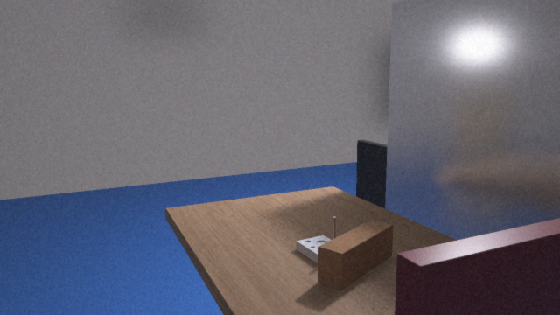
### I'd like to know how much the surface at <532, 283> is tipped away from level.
90 degrees

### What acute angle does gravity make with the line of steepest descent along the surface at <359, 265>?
0 degrees

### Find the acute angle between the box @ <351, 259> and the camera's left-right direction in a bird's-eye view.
49 degrees

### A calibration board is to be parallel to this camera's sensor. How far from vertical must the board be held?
11 degrees

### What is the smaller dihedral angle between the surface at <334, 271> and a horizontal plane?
90 degrees

